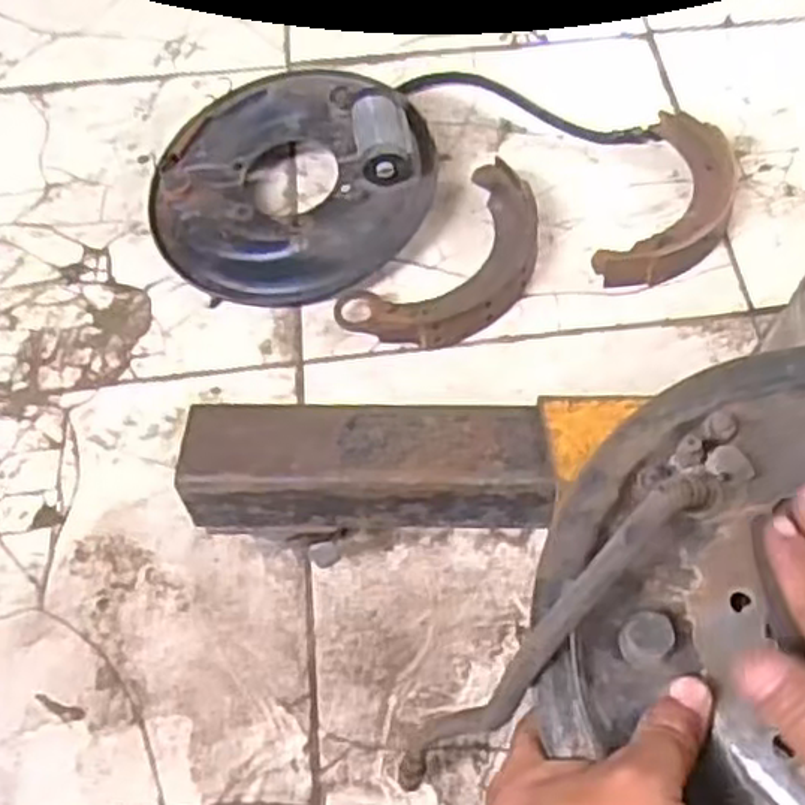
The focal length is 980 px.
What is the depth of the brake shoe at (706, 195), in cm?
92.4
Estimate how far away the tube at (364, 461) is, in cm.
63.7
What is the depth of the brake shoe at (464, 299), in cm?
89.3
